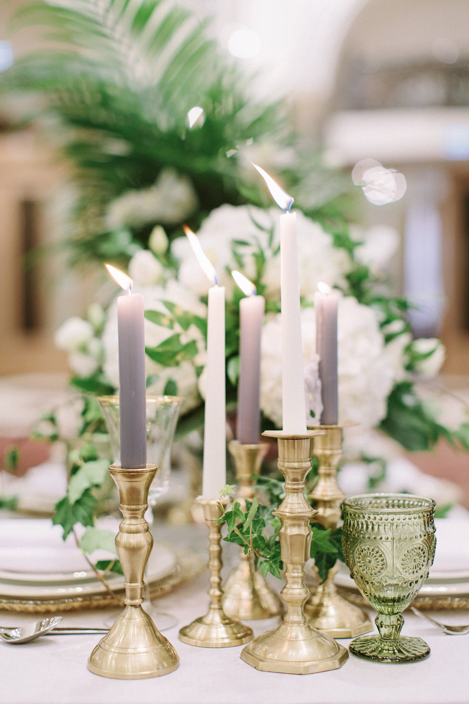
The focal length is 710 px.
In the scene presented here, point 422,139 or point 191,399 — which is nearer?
point 191,399

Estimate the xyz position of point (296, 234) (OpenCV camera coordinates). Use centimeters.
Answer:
(5, -9, 55)

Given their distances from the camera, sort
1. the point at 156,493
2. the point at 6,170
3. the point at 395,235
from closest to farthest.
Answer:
the point at 156,493 < the point at 395,235 < the point at 6,170

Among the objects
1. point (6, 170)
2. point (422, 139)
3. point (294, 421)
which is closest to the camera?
point (294, 421)

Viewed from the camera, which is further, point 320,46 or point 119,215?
point 320,46

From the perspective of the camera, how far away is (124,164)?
1251 mm

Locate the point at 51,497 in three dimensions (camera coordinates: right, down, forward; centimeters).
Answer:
(-28, 22, 108)

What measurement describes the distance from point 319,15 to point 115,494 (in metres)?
4.43

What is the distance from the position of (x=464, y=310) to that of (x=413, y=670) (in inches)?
285

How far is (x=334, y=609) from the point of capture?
2.11 ft

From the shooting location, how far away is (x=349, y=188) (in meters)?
1.25

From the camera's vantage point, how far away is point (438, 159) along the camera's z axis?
273 inches

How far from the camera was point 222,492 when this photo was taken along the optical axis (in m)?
0.57

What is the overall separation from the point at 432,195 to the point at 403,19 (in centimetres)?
182

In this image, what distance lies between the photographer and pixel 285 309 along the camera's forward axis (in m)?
0.54

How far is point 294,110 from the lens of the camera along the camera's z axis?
1.38 meters

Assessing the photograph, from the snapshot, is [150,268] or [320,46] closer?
[150,268]

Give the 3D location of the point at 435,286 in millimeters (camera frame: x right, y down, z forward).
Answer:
(2092, -687, 7379)

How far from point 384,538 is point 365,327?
0.96 feet

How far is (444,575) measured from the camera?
0.69 m

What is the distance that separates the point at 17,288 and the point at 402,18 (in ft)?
15.4

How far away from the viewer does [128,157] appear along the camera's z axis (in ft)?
4.05

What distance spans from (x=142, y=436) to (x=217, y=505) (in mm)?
105
